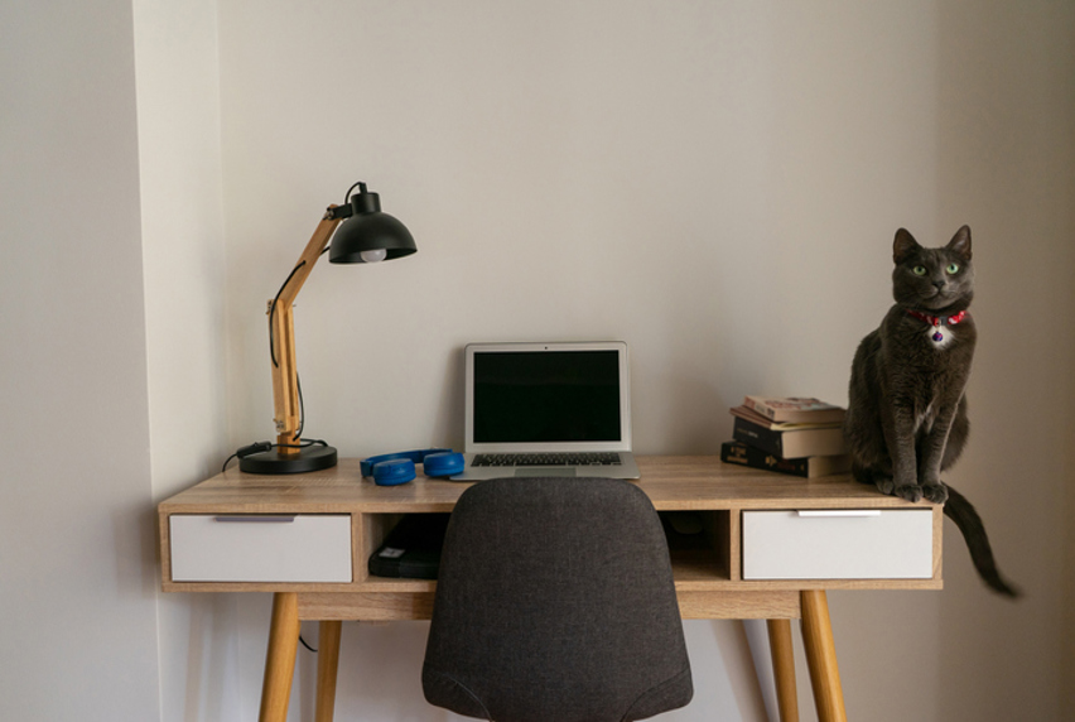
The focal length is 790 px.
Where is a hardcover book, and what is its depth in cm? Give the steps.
Position in the image: (784, 463)
Edge pixels: (721, 453), (849, 468)
Size in the image = sqrt((849 - 721)^2 + (468 - 453)^2) = 129 px
Actual size: about 23.0 cm
Depth = focal length * actual size / size in the image = 790 * 23.0 / 129 = 140.9 cm
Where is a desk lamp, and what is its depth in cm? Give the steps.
Position in the image: (287, 391)
Edge pixels: (266, 472), (365, 184)
Size in the image = sqrt((365 - 266)^2 + (472 - 184)^2) = 305 px
Actual size: about 55.9 cm
Depth = focal length * actual size / size in the image = 790 * 55.9 / 305 = 144.8 cm
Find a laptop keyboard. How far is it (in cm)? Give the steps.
Position in the image: (548, 458)
Edge pixels: (471, 462), (618, 458)
Size in the image = sqrt((618 - 471)^2 + (462 - 458)^2) = 147 px
Actual size: about 27.6 cm
Depth = focal length * actual size / size in the image = 790 * 27.6 / 147 = 148.3 cm
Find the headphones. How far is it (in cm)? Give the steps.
Position in the image: (406, 462)
Edge pixels: (362, 470), (462, 461)
Size in the image = sqrt((462 - 362)^2 + (470 - 461)^2) = 100 px
Actual size: about 17.2 cm
Depth = focal length * actual size / size in the image = 790 * 17.2 / 100 = 135.9 cm
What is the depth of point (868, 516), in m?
1.234
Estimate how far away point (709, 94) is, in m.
1.598
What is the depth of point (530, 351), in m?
1.577
